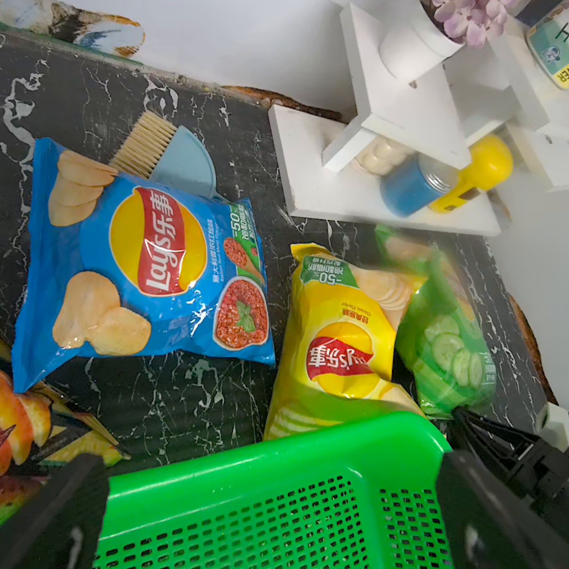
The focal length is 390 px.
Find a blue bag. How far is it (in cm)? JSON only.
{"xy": [174, 247], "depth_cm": 29.6}
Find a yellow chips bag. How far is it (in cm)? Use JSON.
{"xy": [332, 386], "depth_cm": 34.0}
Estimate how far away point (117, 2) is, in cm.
40.3
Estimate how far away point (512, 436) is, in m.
0.42
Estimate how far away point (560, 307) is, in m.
0.66
